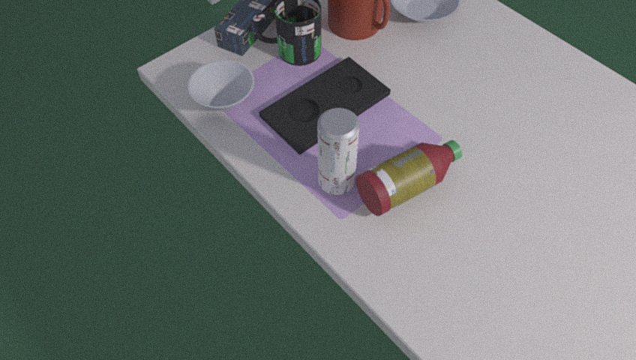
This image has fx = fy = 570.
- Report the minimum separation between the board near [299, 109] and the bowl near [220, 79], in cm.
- 2.9 cm
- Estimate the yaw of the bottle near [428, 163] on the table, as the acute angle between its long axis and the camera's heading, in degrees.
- 59 deg
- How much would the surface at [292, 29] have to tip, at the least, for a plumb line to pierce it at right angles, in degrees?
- 90 deg
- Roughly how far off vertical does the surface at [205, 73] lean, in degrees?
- 34 deg
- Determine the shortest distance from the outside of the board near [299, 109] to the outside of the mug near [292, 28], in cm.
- 3.7 cm
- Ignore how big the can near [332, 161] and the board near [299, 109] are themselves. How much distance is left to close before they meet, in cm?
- 4.6 cm
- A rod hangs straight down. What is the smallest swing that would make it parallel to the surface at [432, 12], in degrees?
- 90 deg
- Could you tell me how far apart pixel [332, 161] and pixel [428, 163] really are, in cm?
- 13.3 cm
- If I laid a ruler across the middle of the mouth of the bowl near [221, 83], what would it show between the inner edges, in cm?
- 9.7 cm
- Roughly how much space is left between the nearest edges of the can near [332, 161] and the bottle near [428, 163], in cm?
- 0.5 cm
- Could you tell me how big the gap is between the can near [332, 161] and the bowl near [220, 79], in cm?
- 15.8 cm
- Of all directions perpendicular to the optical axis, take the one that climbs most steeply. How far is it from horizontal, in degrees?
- 35 deg
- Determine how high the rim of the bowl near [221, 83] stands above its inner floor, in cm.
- 4.2 cm
